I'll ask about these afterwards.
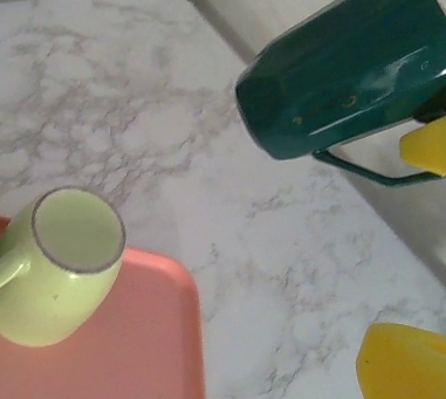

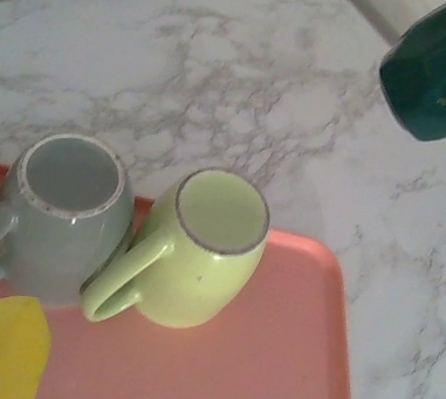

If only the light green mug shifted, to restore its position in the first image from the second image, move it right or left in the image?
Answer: left
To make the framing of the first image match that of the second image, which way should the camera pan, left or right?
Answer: left
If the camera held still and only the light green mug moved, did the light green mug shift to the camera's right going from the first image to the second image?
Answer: yes
